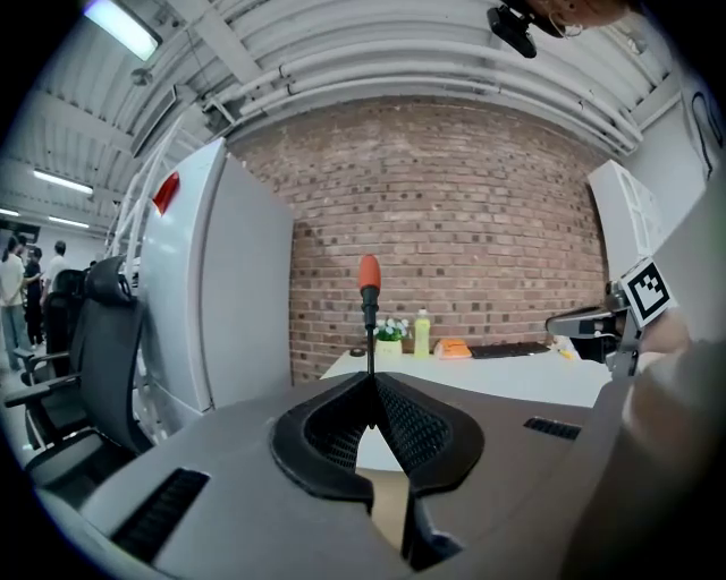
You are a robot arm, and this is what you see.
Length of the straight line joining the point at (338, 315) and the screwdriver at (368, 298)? 77.7 cm
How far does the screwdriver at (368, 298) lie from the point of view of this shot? 12.2 cm
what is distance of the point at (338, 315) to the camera 87.2 cm
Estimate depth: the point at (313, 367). 88.6 cm
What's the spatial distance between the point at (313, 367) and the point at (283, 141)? 160.7 cm
